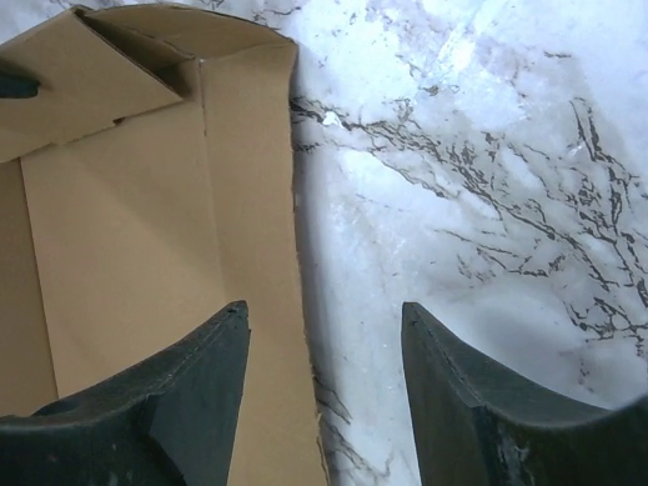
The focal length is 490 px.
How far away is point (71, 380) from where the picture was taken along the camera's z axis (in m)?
0.326

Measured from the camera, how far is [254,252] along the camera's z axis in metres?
0.231

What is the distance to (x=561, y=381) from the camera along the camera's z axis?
0.537 feet

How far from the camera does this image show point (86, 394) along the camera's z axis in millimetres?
82

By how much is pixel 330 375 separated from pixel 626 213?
0.440 feet

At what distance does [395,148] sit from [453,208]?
3.3cm

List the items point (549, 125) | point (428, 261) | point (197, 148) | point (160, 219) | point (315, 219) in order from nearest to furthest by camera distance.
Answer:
point (549, 125), point (428, 261), point (315, 219), point (197, 148), point (160, 219)

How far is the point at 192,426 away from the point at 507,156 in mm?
131

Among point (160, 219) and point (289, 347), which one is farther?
point (160, 219)

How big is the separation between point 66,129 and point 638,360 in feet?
0.960

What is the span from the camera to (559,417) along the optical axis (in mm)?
63

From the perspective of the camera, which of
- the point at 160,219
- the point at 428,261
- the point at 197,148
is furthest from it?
the point at 160,219

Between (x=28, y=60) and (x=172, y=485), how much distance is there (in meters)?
0.214

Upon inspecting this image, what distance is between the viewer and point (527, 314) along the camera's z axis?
0.168m

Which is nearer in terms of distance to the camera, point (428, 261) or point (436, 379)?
point (436, 379)

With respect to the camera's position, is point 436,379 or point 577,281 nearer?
point 436,379

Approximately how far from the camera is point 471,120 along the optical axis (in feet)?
0.564

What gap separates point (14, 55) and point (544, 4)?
0.219 m

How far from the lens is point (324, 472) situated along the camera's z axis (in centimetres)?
22.1

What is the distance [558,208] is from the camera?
159mm

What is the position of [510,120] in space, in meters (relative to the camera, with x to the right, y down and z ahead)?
(0.064, -0.042, 0.165)

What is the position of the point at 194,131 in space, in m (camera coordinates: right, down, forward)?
(-0.064, -0.055, 0.245)

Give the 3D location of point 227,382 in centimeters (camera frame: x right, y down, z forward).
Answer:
(-2.4, 3.5, 12.1)
